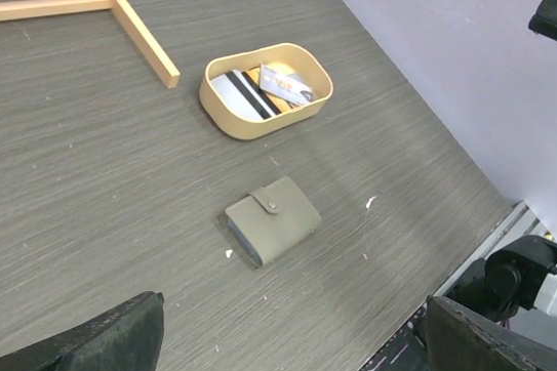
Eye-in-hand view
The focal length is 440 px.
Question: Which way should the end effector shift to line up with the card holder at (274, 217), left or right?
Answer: From the hand's current position, the card holder at (274, 217) is to the left.

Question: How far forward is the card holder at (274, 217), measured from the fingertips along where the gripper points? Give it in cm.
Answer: Projected onto the approach axis, the distance from the fingertips to the card holder at (274, 217) comes to 26.9 centimeters.

